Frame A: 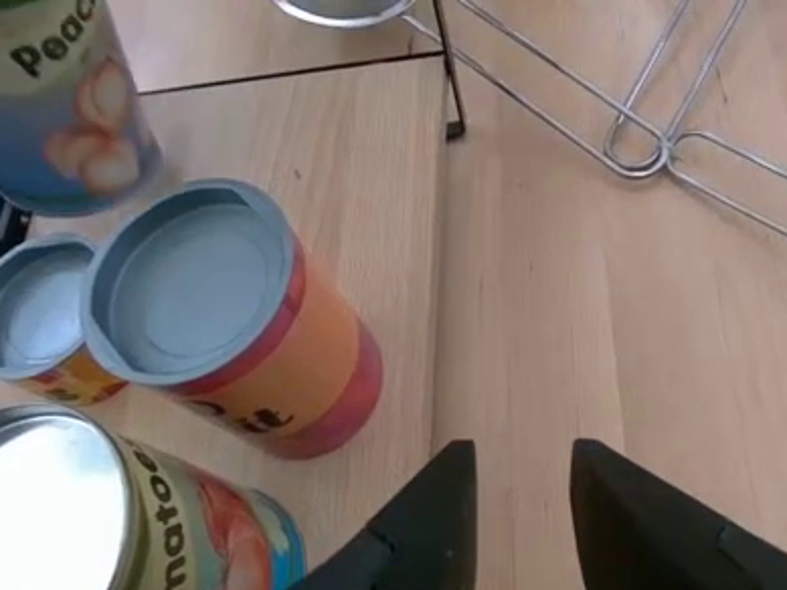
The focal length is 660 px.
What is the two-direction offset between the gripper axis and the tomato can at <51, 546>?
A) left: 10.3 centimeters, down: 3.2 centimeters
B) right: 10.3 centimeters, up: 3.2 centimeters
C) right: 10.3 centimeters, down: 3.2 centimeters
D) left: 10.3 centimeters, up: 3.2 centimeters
A)

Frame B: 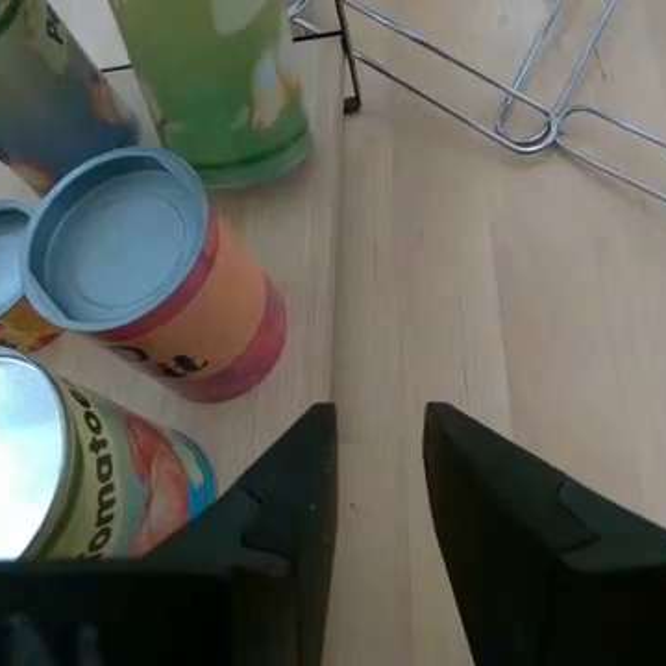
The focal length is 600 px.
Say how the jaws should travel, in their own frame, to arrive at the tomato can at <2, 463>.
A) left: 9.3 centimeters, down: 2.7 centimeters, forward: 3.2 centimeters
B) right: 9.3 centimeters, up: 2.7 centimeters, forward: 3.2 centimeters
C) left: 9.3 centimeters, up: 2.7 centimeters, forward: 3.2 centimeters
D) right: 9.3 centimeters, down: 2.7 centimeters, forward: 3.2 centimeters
A)

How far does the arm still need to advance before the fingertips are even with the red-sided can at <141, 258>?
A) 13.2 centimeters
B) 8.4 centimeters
B)

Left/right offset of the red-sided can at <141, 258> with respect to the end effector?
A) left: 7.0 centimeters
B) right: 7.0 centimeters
A)

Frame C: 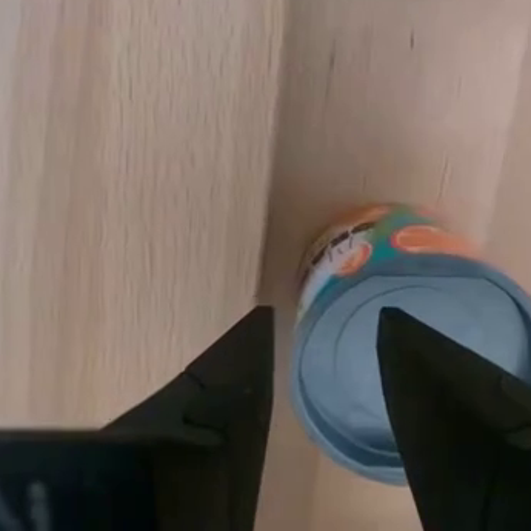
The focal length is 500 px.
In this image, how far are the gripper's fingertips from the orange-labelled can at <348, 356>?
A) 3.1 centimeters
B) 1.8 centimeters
B)

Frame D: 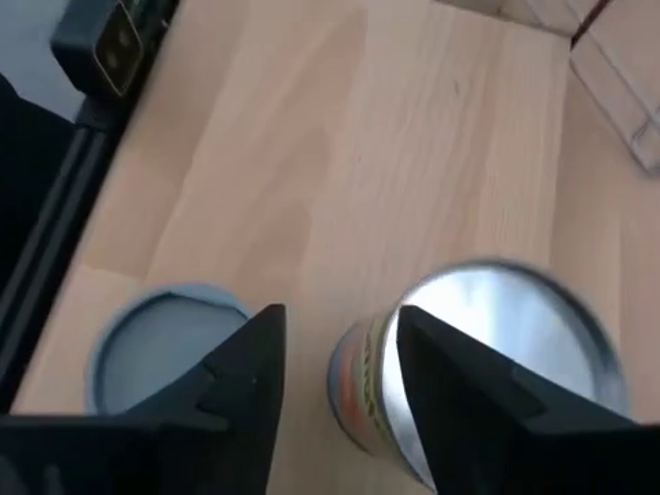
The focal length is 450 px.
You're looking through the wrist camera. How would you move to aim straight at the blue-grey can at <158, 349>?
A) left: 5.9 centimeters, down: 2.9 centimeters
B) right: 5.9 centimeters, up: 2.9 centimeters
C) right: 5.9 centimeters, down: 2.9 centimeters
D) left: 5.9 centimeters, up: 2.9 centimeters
A)

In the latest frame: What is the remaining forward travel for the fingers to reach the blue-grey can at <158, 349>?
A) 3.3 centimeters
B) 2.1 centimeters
A)

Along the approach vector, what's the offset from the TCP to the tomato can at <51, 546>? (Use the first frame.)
2.4 centimeters

